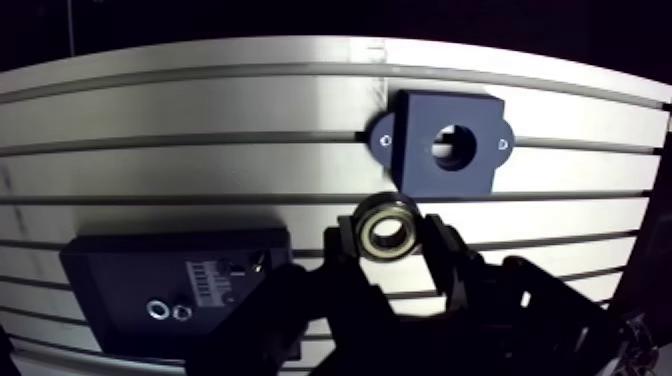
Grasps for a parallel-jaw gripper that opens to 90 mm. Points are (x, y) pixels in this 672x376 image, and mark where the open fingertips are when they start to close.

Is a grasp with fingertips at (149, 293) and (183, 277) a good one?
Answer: No

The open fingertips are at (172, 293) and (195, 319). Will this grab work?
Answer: Yes

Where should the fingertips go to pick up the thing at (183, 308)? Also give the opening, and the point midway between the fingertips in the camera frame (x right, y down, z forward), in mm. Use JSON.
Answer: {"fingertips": [[163, 296], [203, 315]], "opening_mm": 41, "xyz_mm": [-127, 106, 327]}

